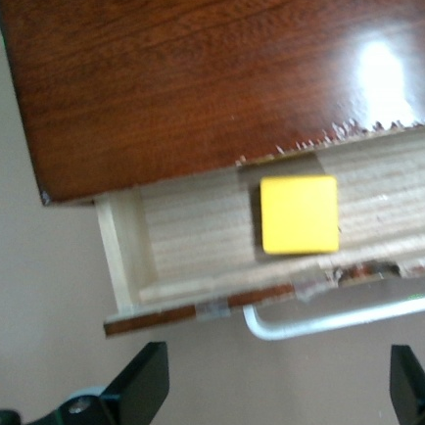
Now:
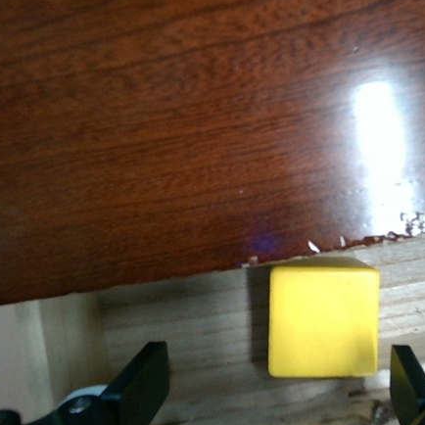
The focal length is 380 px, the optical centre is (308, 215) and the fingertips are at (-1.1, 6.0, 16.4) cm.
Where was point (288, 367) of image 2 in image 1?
[276, 245]
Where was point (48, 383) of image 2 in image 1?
[120, 262]
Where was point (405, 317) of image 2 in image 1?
[369, 224]
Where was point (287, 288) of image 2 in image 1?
[272, 191]
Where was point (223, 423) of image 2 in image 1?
[235, 286]
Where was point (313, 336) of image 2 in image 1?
[292, 223]
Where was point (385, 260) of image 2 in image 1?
[351, 181]
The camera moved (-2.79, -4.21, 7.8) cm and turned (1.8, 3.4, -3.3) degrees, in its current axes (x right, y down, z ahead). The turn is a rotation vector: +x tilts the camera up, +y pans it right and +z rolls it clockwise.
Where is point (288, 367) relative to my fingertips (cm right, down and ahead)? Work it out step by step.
Same point in image 1: (276, 245)
Lens distortion: small
Corrected for the turn = (276, 245) rotated by (-1.8, -3.4, 3.3) degrees = (251, 255)
Disparity in y = 255 - 367 = -112 px
Pixels from centre = 255 - 215 = 40 px
Depth = (focal length * move down - pixels from centre * move ahead) / disparity = (380 * (-4.21) - 40 * 7.8) / (-112) = (-1599.8 - 312) / (-112) = -1911.8 / (-112) = 17.1 cm
Right of the camera = (x - centre x) * depth / focal length = (288 - 308) * 17.1 / 380 = -0.9 cm
Down from the camera = (y - centre y) * depth / focal length = (367 - 215) * 17.1 / 380 = 6.8 cm
From the fingertips = (right, down, depth) - fingertips = (-0.9, 6.8, 17.1) - (-1.1, 6.0, 16.4) = (0.2, 0.8, 0.7) cm
Between the fingers? maybe
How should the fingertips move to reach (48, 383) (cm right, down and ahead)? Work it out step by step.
Same point in image 1: (120, 262)
Lens distortion: small
Corrected for the turn = (120, 262) rotated by (-1.8, -3.4, 3.3) degrees = (87, 264)
Disparity in y = 264 - 383 = -119 px
Pixels from centre = 264 - 215 = 49 px
Depth = (focal length * move down - pixels from centre * move ahead) / disparity = (380 * (-4.21) - 49 * 7.8) / (-119) = (-1599.8 - 382.2) / (-119) = -1982 / (-119) = 16.7 cm
Right of the camera: about -11.6 cm
Down from the camera: about 7.4 cm
From the fingertips = (right, down, depth) - fingertips = (-11.6, 7.4, 16.7) - (-1.1, 6.0, 16.4) = (-10.5, 1.4, 0.3) cm
Between the fingers? no
